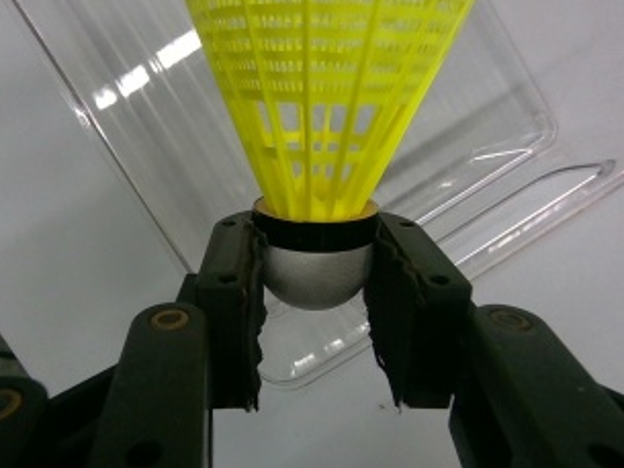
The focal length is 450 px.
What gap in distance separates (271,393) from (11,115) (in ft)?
0.515

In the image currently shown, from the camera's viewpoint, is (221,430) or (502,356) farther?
(221,430)

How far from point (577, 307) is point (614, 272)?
2.3 centimetres

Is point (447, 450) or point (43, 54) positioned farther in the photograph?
point (447, 450)

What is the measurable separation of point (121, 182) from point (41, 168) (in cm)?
3.2

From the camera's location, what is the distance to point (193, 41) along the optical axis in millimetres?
175

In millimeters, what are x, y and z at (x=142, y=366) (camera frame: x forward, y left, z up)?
(57, 23, -18)

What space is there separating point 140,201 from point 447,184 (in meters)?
0.129

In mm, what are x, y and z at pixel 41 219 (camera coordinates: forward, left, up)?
(171, 110, 6)

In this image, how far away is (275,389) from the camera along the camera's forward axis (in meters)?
0.191

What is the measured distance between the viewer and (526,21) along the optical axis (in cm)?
19.6

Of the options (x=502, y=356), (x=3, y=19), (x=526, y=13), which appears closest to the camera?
(x=502, y=356)

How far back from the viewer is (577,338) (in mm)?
211

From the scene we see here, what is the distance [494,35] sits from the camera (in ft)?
0.636

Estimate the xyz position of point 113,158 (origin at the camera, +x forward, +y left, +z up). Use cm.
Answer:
(17.4, 8.1, 3.1)

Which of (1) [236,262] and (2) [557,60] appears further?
(2) [557,60]

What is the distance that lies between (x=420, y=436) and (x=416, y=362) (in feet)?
0.481

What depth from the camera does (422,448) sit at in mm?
204

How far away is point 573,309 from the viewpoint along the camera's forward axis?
210 millimetres

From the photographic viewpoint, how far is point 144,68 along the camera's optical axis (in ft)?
0.568

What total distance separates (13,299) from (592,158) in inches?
10.02

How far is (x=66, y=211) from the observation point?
17.3cm

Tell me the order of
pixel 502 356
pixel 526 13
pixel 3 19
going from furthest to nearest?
pixel 526 13, pixel 3 19, pixel 502 356
